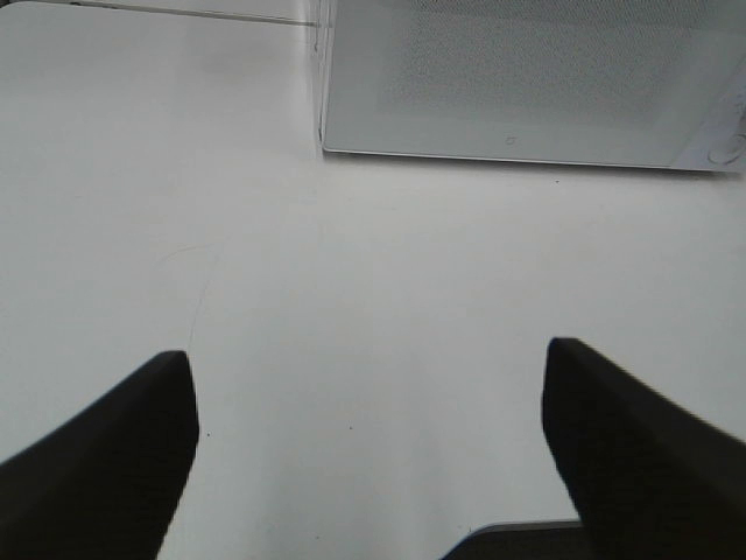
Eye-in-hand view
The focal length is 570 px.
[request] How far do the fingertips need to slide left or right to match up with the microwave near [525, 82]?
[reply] right 13.3 cm
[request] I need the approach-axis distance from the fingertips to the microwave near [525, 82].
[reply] roughly 39.3 cm
